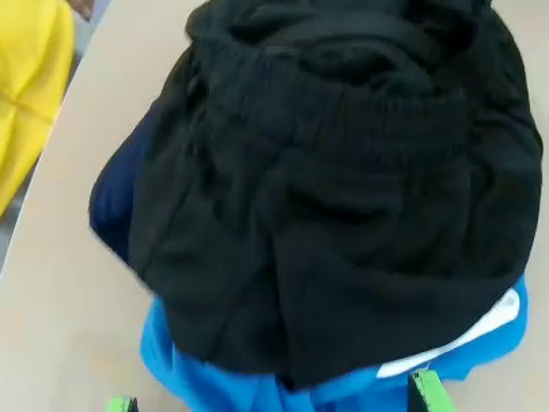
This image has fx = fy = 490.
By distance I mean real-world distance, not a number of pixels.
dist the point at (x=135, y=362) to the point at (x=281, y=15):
27.1 cm.
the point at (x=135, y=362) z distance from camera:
35.0 cm.
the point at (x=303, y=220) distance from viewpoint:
18.9 cm.
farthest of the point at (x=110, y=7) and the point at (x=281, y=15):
The point at (x=110, y=7).
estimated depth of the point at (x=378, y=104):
17.9 cm.
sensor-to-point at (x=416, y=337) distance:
19.4 cm.
